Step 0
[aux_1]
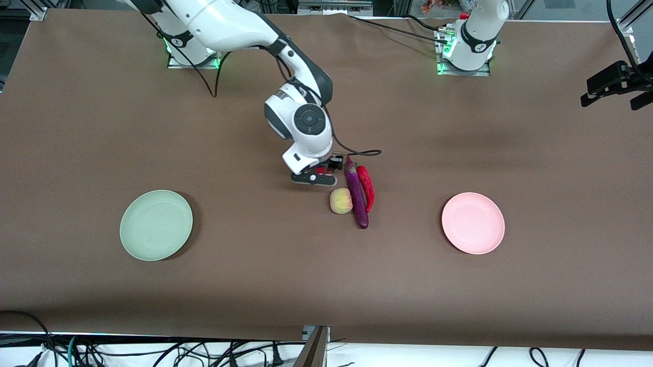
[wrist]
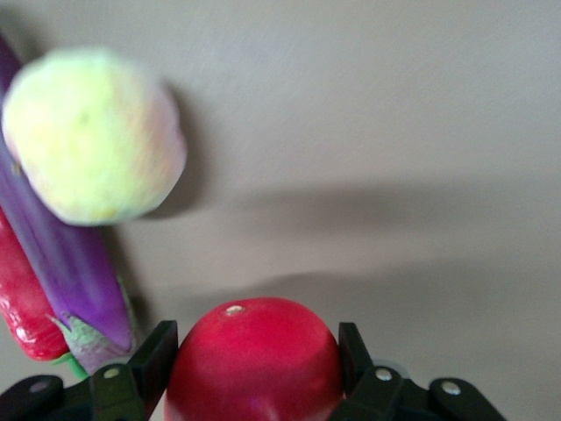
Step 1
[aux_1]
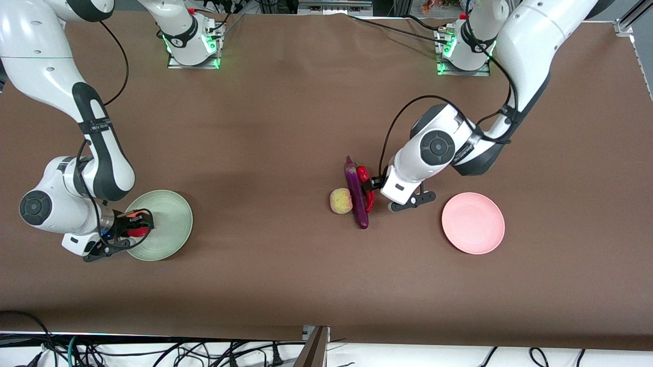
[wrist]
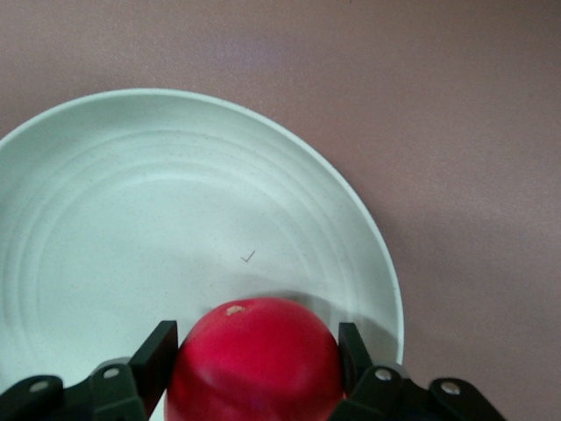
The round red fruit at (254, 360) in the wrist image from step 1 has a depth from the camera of 11 centimetres.
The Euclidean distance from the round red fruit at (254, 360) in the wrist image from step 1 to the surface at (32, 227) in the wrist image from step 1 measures 14 centimetres.
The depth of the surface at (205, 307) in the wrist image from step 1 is 18 centimetres.
